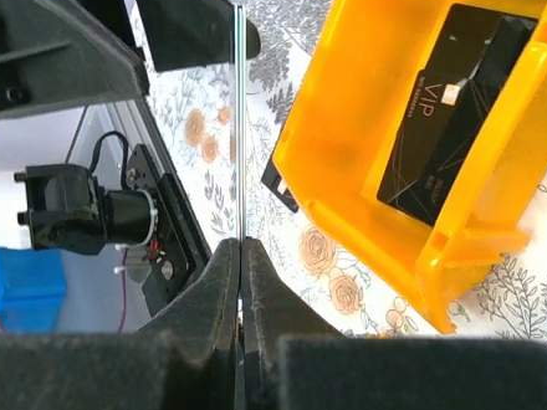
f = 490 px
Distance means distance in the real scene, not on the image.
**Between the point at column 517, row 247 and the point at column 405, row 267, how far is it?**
0.054 metres.

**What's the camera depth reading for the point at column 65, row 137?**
0.813 metres.

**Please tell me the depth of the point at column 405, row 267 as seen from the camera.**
0.262 metres.

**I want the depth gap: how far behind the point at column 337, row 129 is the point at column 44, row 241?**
0.172 metres.

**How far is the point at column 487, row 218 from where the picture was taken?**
0.228 metres.

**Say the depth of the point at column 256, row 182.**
0.428 metres.

